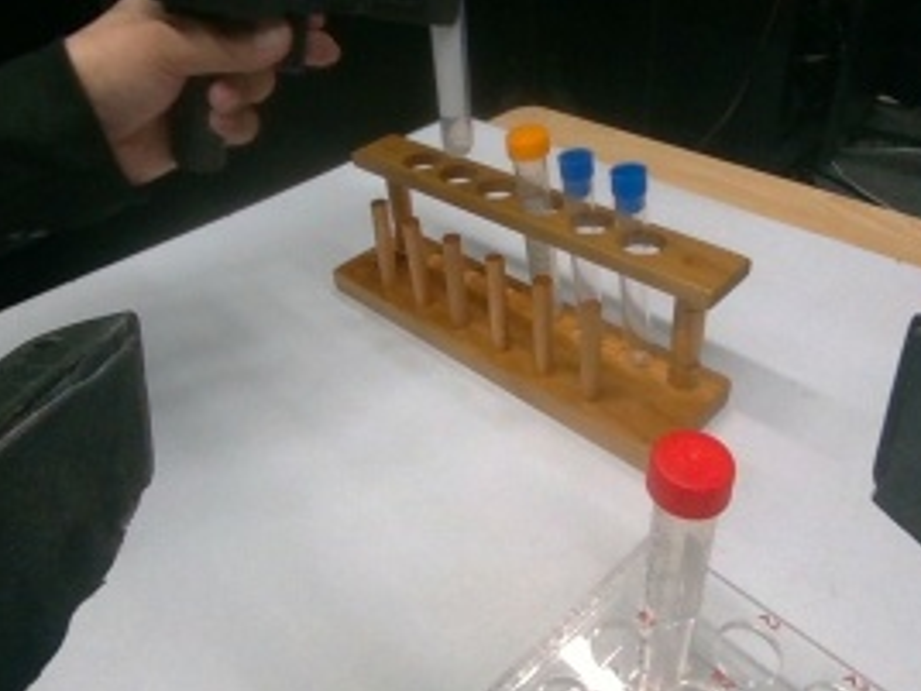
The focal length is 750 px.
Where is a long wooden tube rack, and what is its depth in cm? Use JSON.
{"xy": [541, 342], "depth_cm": 36.9}
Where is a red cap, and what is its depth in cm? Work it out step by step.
Position in the image: (692, 462)
Edge pixels: (647, 476), (733, 476)
Apparent size = 733 - 647 = 86 px
Actual size ≈ 2.0 cm
Distance from the camera = focal length * actual size / apparent size = 750 * 2.0 / 86 = 17.4 cm
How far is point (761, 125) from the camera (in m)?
1.607
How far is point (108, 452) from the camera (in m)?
0.078
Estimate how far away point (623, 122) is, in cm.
179.7
